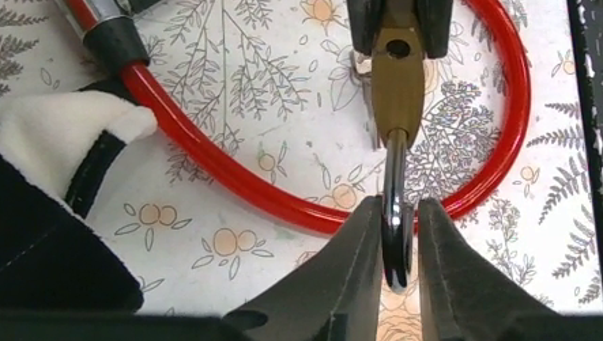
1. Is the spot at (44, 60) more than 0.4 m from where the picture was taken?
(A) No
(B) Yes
A
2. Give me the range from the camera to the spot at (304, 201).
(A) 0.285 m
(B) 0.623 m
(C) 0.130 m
A
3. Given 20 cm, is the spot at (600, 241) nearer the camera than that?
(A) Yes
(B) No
B
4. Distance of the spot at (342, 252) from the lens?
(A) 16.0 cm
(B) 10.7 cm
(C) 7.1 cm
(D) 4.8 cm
B
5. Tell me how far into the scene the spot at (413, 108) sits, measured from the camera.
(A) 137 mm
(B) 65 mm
A
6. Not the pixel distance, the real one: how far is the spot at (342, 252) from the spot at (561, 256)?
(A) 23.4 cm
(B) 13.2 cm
A
